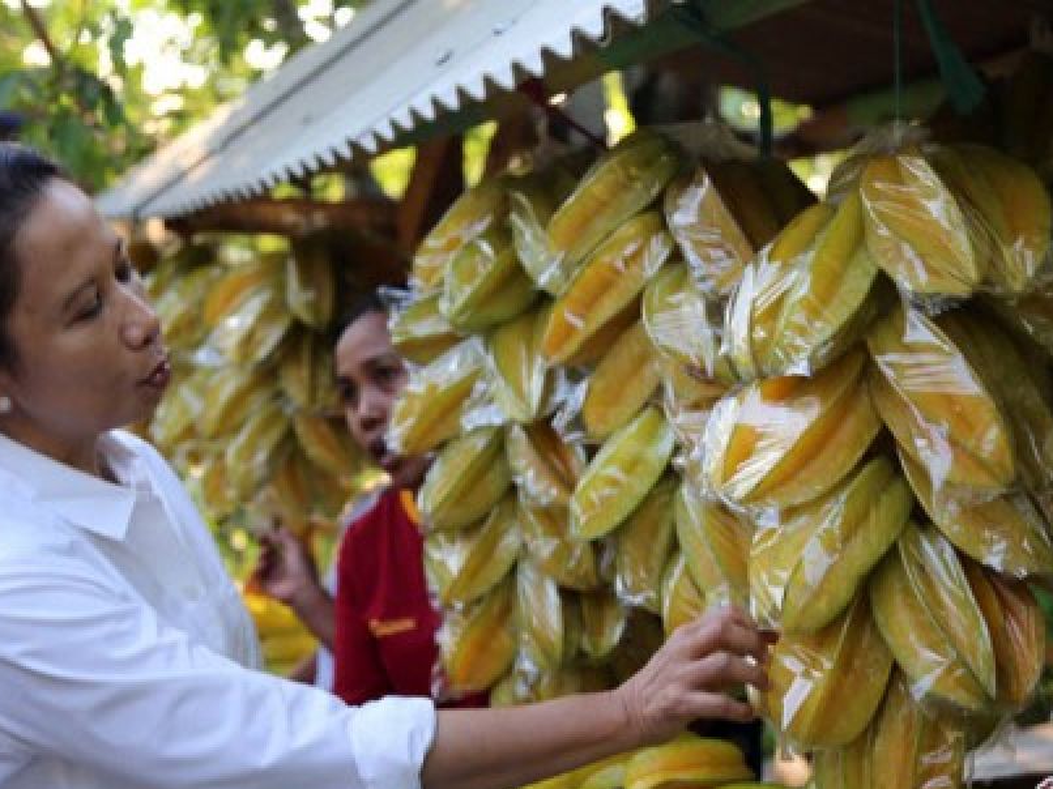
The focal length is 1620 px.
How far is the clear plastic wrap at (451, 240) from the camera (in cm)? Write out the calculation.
Edges: (504, 179), (411, 284)
True size: about 20.4 cm
Size in the image = sqrt((504 - 411)^2 + (284 - 179)^2) = 140 px
Depth = focal length * true size / size in the image = 1620 * 20.4 / 140 = 236.1 cm
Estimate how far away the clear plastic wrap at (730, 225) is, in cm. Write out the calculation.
Edges: (796, 176), (695, 284)
True size: about 17.6 cm
Size in the image = sqrt((796 - 695)^2 + (284 - 176)^2) = 148 px
Depth = focal length * true size / size in the image = 1620 * 17.6 / 148 = 192.6 cm
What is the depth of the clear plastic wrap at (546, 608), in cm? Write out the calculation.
Edges: (538, 569), (538, 670)
True size: about 14.0 cm
Size in the image = 670 - 569 = 101 px
Depth = focal length * true size / size in the image = 1620 * 14.0 / 101 = 224.6 cm
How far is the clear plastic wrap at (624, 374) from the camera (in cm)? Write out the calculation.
Edges: (652, 347), (584, 428)
True size: about 13.2 cm
Size in the image = sqrt((652 - 584)^2 + (428 - 347)^2) = 106 px
Depth = focal length * true size / size in the image = 1620 * 13.2 / 106 = 201.7 cm
